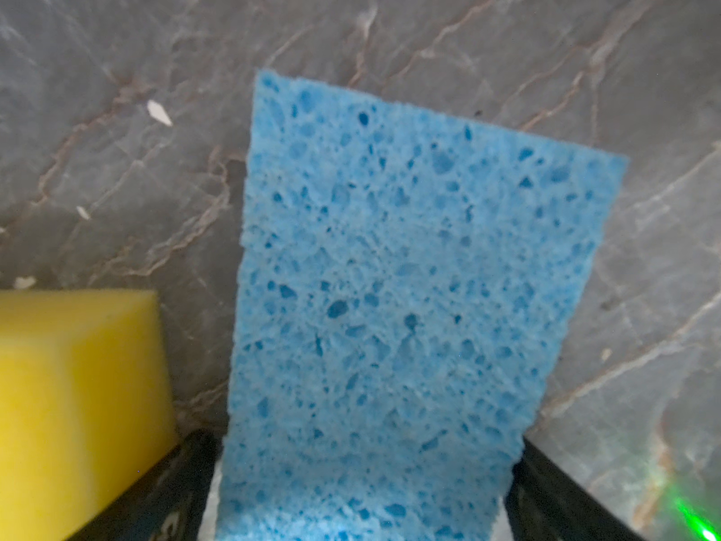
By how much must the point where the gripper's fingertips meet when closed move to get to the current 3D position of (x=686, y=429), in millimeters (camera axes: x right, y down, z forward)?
(105, -4, 3)

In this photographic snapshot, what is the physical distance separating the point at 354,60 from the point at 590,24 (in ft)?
0.180

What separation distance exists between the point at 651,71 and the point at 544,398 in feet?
0.277

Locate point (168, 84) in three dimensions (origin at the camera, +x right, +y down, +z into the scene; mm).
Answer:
(-46, -42, 72)

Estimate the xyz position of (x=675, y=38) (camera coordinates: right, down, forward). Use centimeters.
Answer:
(7.3, -5.0, 7.2)

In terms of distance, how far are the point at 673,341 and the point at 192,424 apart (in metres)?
0.146

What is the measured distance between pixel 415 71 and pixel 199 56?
51 millimetres

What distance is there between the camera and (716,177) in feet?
0.260

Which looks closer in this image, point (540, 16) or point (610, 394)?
point (540, 16)

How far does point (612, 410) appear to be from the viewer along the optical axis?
95 millimetres

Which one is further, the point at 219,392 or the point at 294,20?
the point at 219,392

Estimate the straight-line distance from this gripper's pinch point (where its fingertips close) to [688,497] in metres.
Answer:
0.114

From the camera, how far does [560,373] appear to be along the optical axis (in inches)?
3.61

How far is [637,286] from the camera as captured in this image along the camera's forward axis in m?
0.086

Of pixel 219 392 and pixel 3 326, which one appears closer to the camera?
pixel 3 326

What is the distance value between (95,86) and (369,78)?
0.065 meters

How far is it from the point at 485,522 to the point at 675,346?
73 millimetres

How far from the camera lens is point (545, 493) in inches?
2.83

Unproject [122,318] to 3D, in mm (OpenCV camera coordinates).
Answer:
(-56, 11, 71)

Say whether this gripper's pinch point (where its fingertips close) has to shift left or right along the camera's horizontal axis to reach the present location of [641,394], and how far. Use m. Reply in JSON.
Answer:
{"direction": "right", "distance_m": 0.088}

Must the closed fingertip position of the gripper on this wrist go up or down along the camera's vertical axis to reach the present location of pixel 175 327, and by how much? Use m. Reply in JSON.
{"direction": "up", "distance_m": 0.035}

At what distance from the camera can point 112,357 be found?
0.068 m

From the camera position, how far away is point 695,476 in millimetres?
101

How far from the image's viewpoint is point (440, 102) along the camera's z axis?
7.4 cm

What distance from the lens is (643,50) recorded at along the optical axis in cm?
7.2
